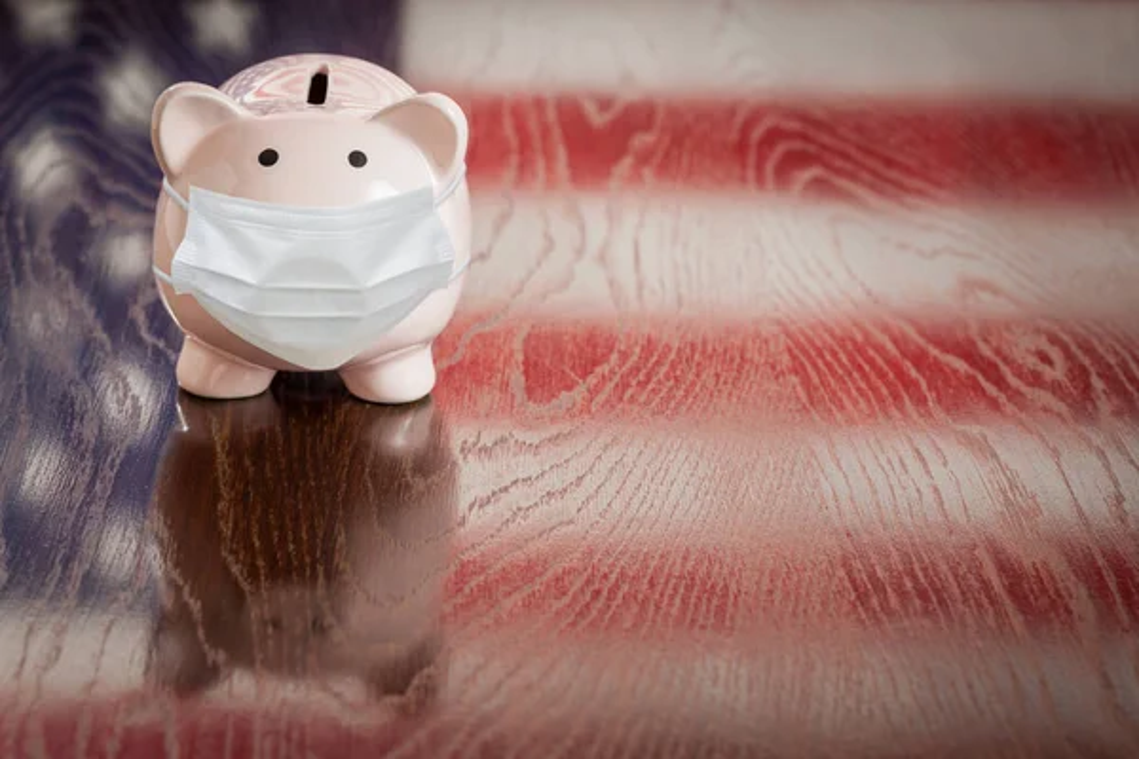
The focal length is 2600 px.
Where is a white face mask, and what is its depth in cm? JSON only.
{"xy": [314, 270], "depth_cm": 93.5}
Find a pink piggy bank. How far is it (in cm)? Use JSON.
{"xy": [312, 226], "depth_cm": 92.7}
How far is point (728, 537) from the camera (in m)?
0.928
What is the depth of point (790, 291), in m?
1.153
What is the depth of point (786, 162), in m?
1.330
